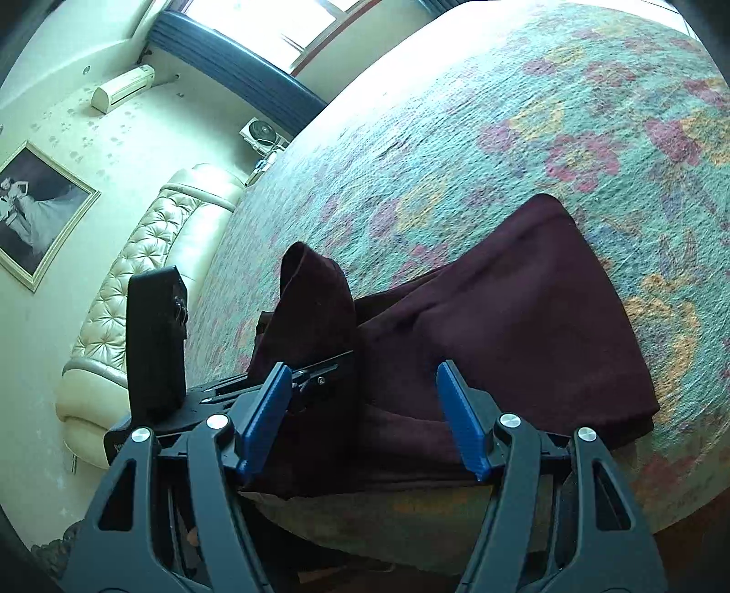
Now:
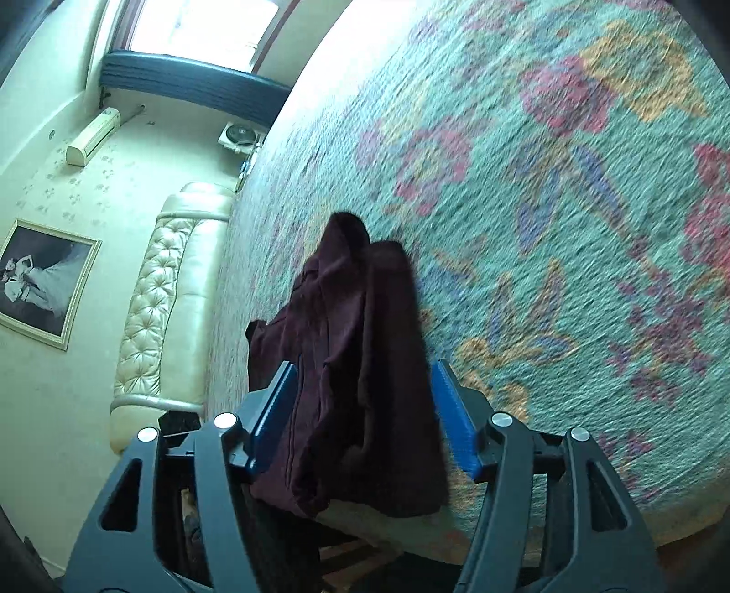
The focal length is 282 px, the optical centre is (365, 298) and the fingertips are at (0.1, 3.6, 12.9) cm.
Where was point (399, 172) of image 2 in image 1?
[548, 160]
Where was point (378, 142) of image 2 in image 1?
[512, 136]
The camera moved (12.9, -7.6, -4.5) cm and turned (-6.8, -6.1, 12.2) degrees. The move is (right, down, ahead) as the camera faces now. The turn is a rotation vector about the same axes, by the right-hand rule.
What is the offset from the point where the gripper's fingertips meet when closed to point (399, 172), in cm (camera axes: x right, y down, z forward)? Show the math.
Same point in image 1: (548, 160)
Lens distortion: too large to triangulate
Depth ≈ 21.9 cm
Right of the camera ≈ 2.9 cm
Down from the camera ≈ -10.6 cm
From the fingertips = (right, down, depth) - fingertips = (2.9, -10.6, 21.9) - (0.1, 3.6, 12.9) = (2.8, -14.2, 9.0) cm
Between the fingers? no
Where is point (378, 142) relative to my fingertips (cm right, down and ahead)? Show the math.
Same point in image 1: (512, 136)
Lens distortion: too large to triangulate
Depth ≈ 26.1 cm
Right of the camera ≈ 1.4 cm
Down from the camera ≈ -16.2 cm
From the fingertips = (right, down, depth) - fingertips = (1.4, -16.2, 26.1) - (0.1, 3.6, 12.9) = (1.3, -19.8, 13.2) cm
Between the fingers? no
